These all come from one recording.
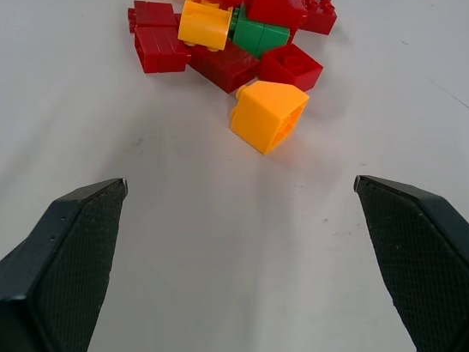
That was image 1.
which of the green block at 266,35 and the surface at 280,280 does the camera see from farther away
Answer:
The green block at 266,35 is farther.
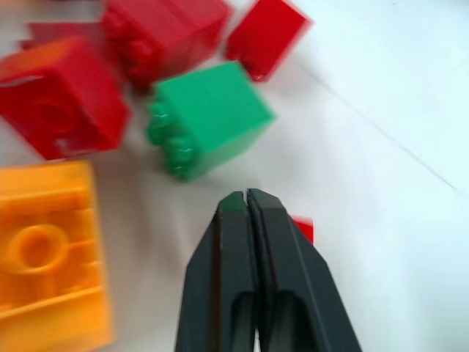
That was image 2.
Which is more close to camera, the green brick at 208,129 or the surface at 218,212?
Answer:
The surface at 218,212 is the nearer one.
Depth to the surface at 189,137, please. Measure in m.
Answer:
About 0.11 metres from the camera.
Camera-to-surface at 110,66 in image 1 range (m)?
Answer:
Roughly 0.21 metres.
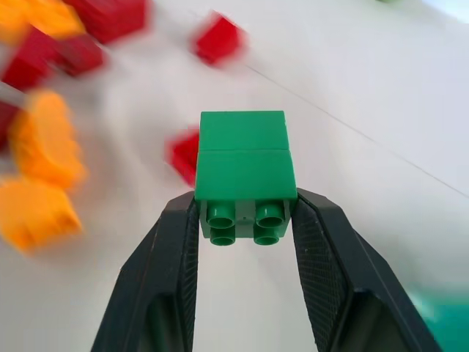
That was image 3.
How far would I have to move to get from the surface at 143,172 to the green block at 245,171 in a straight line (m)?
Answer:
It comes to 0.12 metres.
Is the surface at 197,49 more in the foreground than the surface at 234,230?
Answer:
No
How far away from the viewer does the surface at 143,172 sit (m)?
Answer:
It's roughly 0.20 metres from the lens.
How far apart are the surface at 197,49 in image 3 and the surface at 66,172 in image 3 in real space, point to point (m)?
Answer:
I'd say 0.16 metres.
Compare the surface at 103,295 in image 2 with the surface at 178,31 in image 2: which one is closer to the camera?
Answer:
The closer one is the surface at 103,295 in image 2.
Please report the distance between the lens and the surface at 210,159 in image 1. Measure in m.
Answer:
Depth: 0.19 metres.
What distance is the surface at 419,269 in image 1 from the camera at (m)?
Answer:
Its depth is about 0.07 metres.
